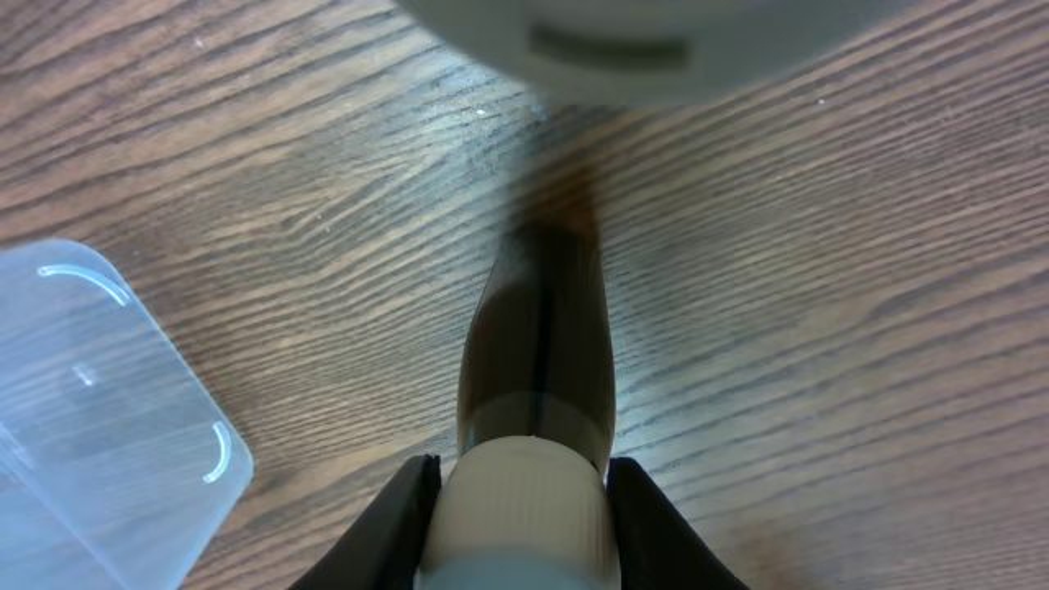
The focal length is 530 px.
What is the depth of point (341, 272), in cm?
17.9
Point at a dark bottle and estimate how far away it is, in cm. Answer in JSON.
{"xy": [536, 382], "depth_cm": 9.9}
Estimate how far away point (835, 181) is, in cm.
15.5
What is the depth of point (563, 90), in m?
0.151
